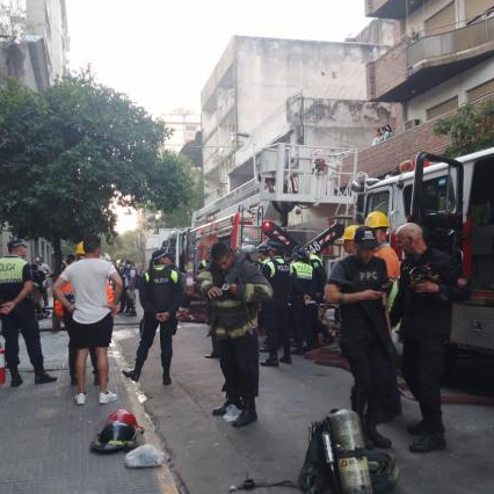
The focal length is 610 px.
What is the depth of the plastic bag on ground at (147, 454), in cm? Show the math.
Endpoints: (124, 458), (165, 458)
True size ≈ 30.2 cm
Size in the image = 165 − 124 = 41 px
Distance from the camera = focal length × true size / size in the image = 610 × 30.2 / 41 = 449.3 cm
